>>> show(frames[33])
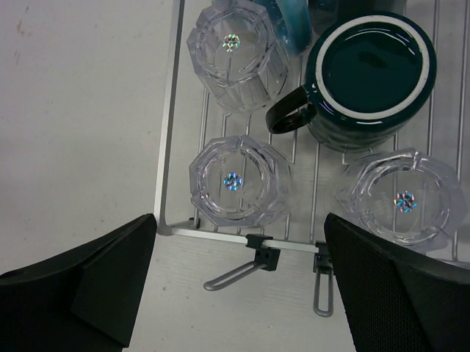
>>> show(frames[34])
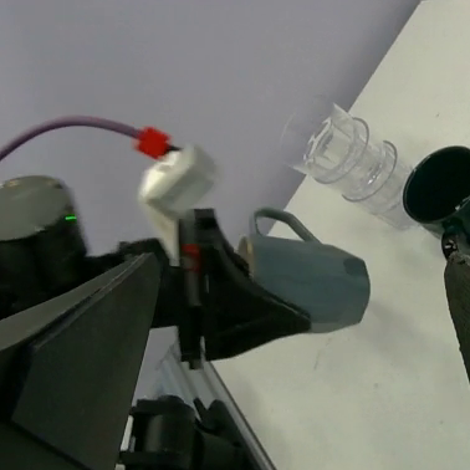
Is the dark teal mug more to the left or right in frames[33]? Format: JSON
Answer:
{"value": "right"}
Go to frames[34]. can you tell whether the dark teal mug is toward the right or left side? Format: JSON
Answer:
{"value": "right"}
